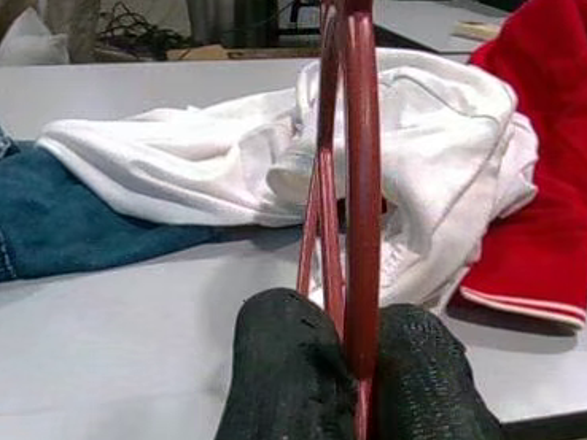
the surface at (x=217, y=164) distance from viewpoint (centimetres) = 39.8
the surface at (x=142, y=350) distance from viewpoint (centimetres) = 28.5
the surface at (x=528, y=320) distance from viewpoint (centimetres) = 31.0
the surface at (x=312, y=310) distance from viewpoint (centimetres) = 7.8
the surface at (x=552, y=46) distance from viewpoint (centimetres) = 40.9
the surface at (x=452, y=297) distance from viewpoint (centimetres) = 31.7
